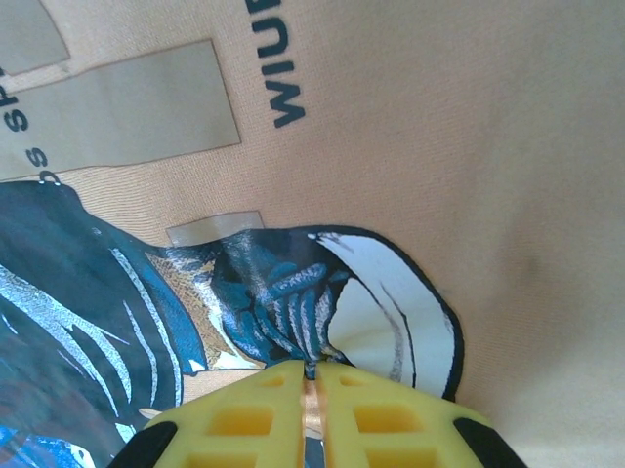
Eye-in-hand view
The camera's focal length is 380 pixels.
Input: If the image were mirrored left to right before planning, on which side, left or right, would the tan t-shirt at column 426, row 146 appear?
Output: left
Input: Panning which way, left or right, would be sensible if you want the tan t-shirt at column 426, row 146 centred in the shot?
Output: right
